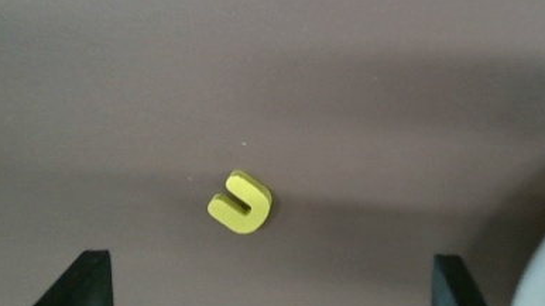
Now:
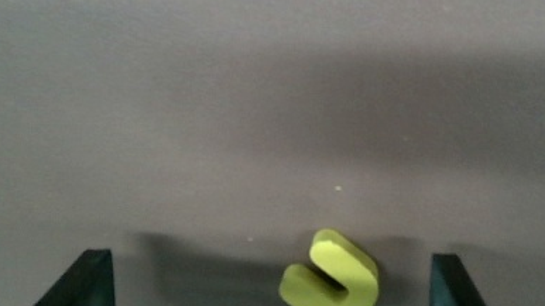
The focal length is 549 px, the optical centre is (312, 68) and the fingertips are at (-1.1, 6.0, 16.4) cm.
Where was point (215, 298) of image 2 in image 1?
[166, 216]
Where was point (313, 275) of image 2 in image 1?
[229, 199]
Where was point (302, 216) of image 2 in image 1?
[221, 161]
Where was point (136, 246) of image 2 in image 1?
[115, 187]
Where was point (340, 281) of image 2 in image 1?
[246, 202]
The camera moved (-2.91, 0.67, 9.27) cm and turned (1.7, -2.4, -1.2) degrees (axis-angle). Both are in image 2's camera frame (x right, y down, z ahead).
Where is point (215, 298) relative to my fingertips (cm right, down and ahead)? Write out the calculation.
Match in image 1: (166, 216)
Lens distortion: small
With the camera's turn undone = (166, 216) rotated by (-1.7, 2.4, 1.2) degrees = (186, 229)
Disparity in y = 229 − 298 = -69 px
Pixels from centre = 229 − 68 = 161 px
Depth = (focal length × move down − pixels from centre × move ahead) / disparity = (549 × 0.67 − 161 × 9.27) / (-69) = (367.83 − 1492.47) / (-69) = -1124.64 / (-69) = 16.3 cm
Right of the camera = (x − centre x) × depth / focal length = (215 − 312) × 16.3 / 549 = -2.9 cm
Down from the camera = (y − centre y) × depth / focal length = (298 − 68) × 16.3 / 549 = 6.8 cm
Offset = (right, down, depth) − fingertips = (-2.9, 6.8, 16.3) − (-1.1, 6.0, 16.4) = (-1.8, 0.8, -0.1) cm
Between the fingers? yes
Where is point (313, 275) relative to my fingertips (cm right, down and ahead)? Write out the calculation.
Match in image 1: (229, 199)
Lens distortion: small
With the camera's turn undone = (229, 199) rotated by (-1.7, 2.4, 1.2) degrees = (249, 214)
Disparity in x = 249 − 313 = -64 px
Pixels from centre = 249 − 312 = -63 px
Depth = (focal length × move right − pixels from centre × move ahead) / disparity = (549 × (-2.91) − (-63) × 9.27) / (-64) = (-1597.59 − (-584.01)) / (-64) = -1013.58 / (-64) = 15.8 cm
Right of the camera = (x − centre x) × depth / focal length = (313 − 312) × 15.8 / 549 = 0.0 cm
Down from the camera = (y − centre y) × depth / focal length = (275 − 68) × 15.8 / 549 = 6.0 cm
Offset = (right, down, depth) − fingertips = (0.0, 6.0, 15.8) − (-1.1, 6.0, 16.4) = (1.1, 0.0, -0.6) cm
Between the fingers? yes
